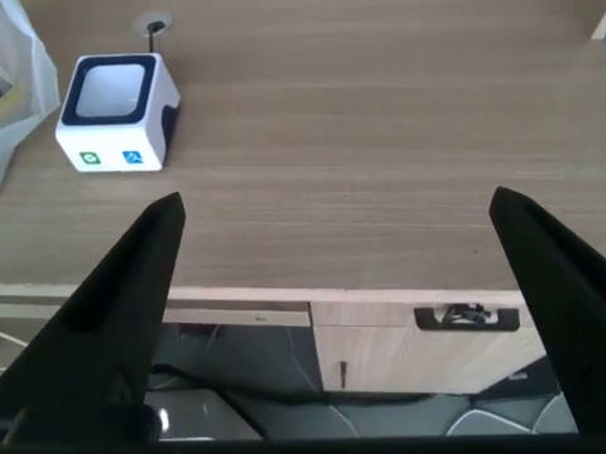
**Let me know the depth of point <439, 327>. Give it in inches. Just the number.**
17.4

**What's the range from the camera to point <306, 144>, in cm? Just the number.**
45.4

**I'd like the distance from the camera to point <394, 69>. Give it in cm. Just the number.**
51.4

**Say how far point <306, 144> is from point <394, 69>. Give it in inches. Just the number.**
6.5

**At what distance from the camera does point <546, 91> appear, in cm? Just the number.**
48.3

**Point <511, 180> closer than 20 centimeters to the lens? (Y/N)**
N

